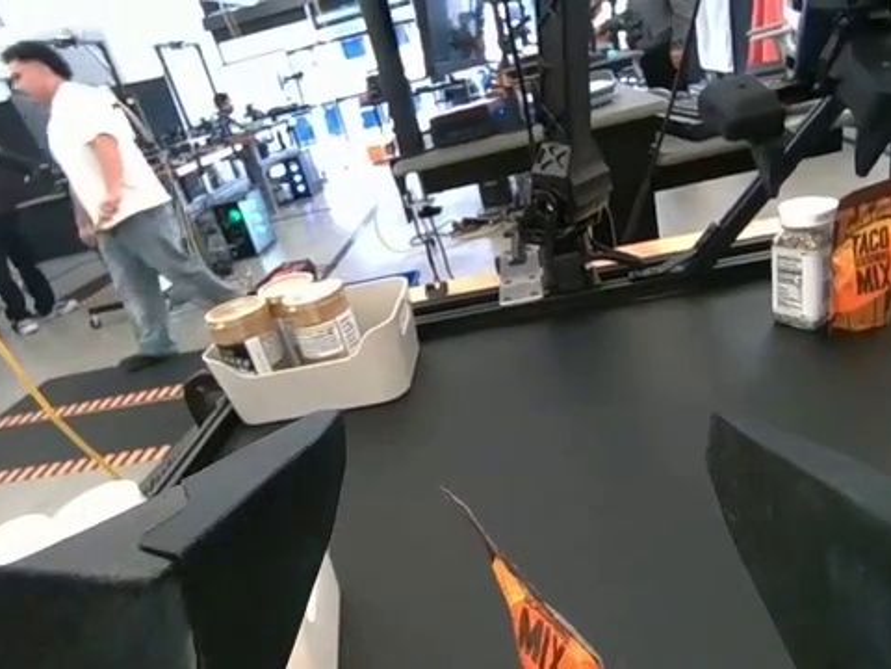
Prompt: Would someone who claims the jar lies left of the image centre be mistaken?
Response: yes

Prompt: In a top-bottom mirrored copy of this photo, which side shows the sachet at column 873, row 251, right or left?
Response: right

